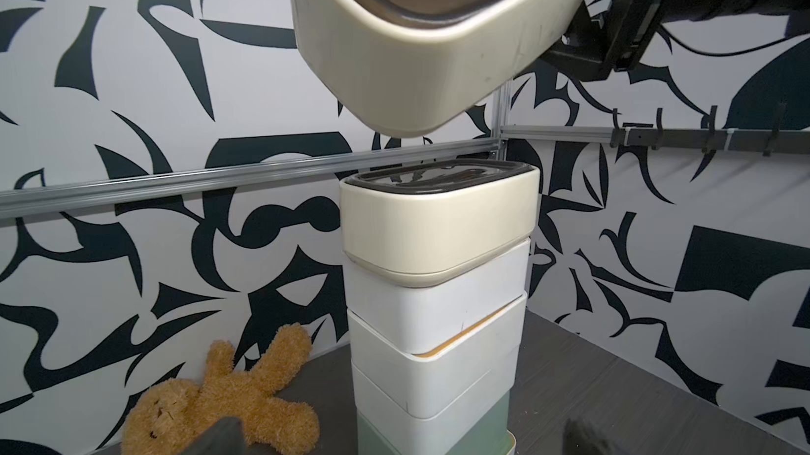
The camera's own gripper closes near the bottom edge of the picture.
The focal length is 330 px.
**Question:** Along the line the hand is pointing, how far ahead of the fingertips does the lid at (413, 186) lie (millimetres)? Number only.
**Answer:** 172

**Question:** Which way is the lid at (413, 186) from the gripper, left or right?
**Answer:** right

